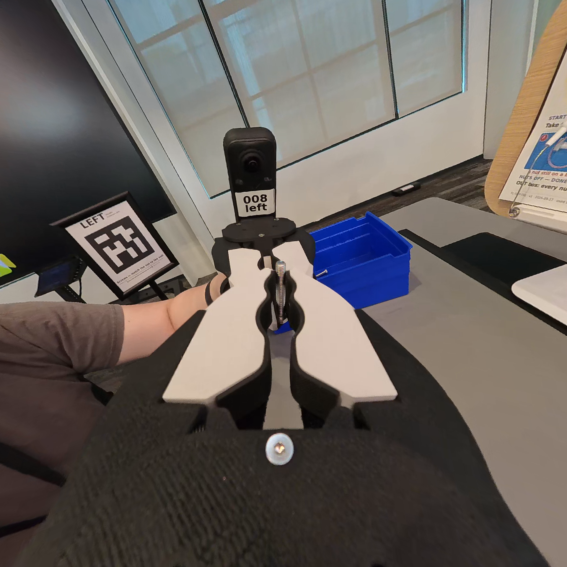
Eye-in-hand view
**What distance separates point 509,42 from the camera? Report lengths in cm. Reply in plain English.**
Point 509,42 sits 214 centimeters from the camera.

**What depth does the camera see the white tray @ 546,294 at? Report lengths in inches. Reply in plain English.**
The range from the camera to the white tray @ 546,294 is 13 inches.

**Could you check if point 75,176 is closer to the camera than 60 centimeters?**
nope

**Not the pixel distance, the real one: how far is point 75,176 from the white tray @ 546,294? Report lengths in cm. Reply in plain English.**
The distance of point 75,176 from the white tray @ 546,294 is about 175 centimeters.

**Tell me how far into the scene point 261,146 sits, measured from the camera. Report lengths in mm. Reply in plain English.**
The camera is separated from point 261,146 by 198 millimeters.

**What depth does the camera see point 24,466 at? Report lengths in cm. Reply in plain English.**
The range from the camera to point 24,466 is 29 centimeters.

